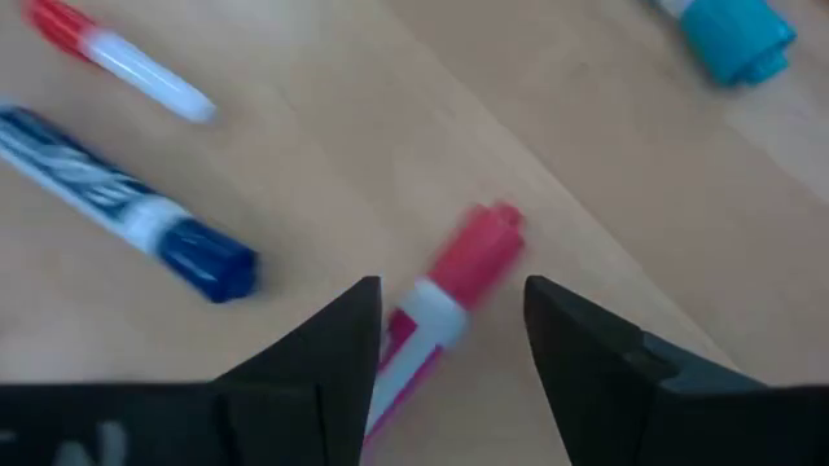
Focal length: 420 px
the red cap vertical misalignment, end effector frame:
0.006 m up
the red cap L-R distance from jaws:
0.004 m right
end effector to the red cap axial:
0.012 m
